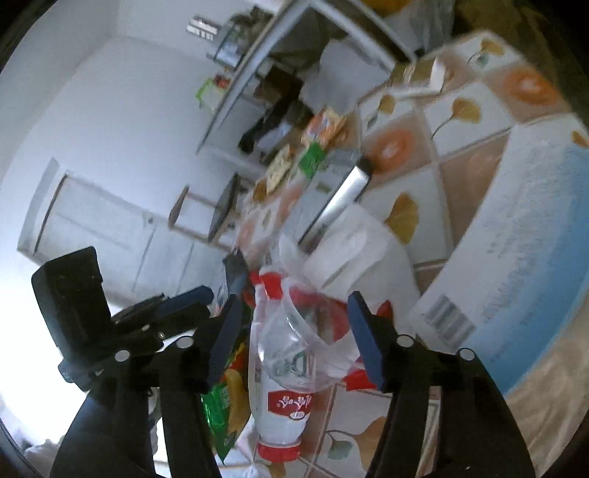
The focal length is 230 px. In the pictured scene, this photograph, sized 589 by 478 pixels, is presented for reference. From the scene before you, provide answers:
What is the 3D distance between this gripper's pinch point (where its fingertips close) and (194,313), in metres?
0.07

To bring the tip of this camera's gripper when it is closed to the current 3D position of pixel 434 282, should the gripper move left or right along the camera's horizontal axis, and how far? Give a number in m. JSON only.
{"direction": "right", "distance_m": 0.070}

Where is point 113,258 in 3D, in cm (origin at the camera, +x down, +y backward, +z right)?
(13.7, -150.5, -153.9)

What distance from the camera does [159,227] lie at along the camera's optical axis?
1.74 meters

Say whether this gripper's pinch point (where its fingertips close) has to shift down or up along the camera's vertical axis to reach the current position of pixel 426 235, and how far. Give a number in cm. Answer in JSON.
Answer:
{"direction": "up", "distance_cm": 4.2}

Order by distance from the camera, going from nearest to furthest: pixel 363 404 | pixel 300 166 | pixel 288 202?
pixel 363 404
pixel 300 166
pixel 288 202

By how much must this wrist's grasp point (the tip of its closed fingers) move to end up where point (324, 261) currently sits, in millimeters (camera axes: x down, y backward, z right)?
(-22, -37, 23)

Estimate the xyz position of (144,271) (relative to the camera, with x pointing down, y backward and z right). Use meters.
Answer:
(0.251, -1.668, -1.285)

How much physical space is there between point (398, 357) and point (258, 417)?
14.6cm

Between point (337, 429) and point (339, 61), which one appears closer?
point (337, 429)

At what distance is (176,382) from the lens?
5.5 cm

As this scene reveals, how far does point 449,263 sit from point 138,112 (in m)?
2.35

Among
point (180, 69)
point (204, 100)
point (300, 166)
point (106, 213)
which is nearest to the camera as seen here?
point (300, 166)

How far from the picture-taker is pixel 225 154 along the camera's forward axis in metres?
1.33

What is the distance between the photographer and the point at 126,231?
1566mm

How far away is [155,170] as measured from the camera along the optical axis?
1.60m

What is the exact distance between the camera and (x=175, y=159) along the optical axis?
1677mm

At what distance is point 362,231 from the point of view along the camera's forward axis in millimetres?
160

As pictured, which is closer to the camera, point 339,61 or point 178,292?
point 339,61

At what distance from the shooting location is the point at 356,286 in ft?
0.51

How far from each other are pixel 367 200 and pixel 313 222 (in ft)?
0.21

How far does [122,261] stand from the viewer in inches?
61.02

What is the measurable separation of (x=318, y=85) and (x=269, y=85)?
618mm

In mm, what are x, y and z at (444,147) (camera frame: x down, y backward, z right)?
(-88, -163, 142)

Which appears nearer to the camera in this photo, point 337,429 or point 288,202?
point 337,429

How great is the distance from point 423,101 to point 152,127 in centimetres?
212.7

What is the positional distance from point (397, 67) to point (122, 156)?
206.7 centimetres
